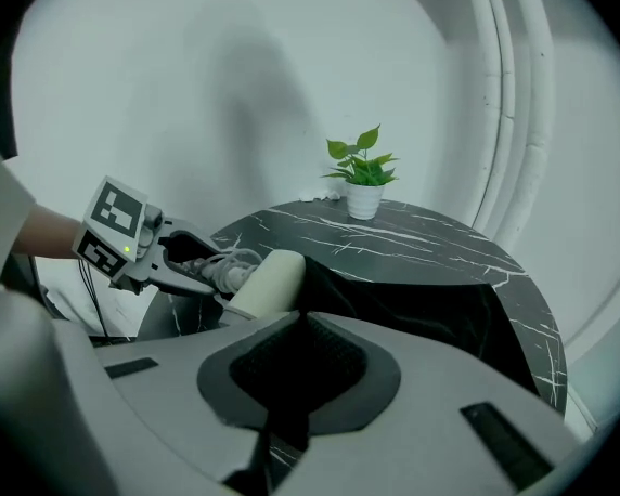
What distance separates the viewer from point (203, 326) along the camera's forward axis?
0.631 ft

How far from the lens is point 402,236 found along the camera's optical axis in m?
0.354

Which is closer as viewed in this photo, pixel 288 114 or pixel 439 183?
pixel 288 114

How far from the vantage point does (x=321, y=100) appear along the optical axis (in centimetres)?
39.4

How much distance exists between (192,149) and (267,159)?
8.95 inches

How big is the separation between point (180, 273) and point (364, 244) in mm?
327

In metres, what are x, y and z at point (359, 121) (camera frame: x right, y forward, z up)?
(0.174, 0.462, 0.433)

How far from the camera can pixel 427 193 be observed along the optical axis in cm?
74.4

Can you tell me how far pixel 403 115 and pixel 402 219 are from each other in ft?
1.494

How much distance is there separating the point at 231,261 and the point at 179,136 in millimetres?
427

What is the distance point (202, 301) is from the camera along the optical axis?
22.6 centimetres

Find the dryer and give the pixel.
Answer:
(267,282)

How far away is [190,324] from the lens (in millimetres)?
193

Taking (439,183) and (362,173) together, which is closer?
(362,173)

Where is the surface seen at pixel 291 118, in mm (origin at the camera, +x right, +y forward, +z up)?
(-56, 405, 388)

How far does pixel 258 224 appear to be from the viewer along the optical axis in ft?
1.415

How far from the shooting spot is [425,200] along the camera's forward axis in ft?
2.522
